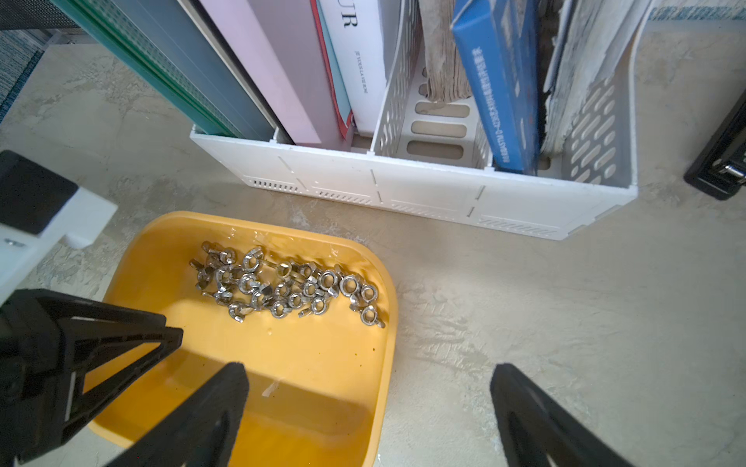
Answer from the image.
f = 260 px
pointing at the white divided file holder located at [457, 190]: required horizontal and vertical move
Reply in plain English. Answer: 65 mm to the right and 25 mm up, then it's aligned.
